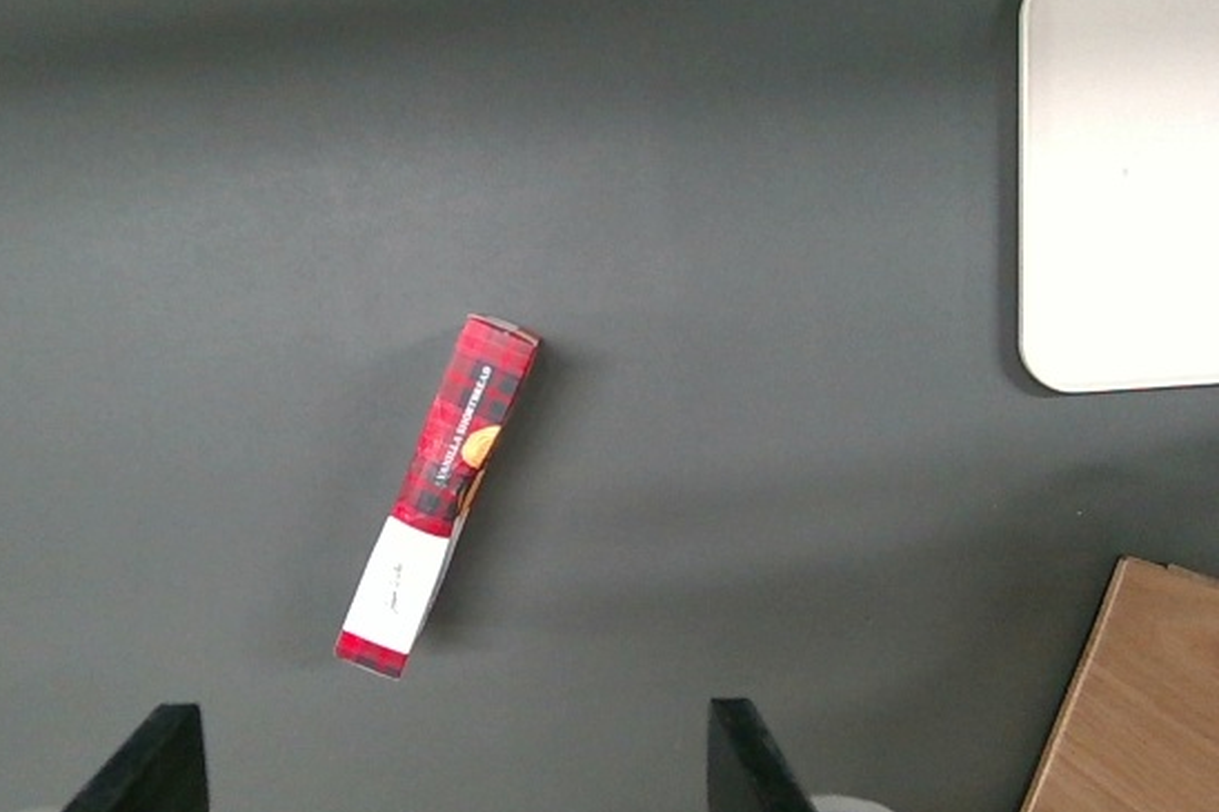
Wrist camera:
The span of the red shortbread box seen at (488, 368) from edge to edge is 4 centimeters.
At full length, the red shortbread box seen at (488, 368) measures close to 22 centimeters.
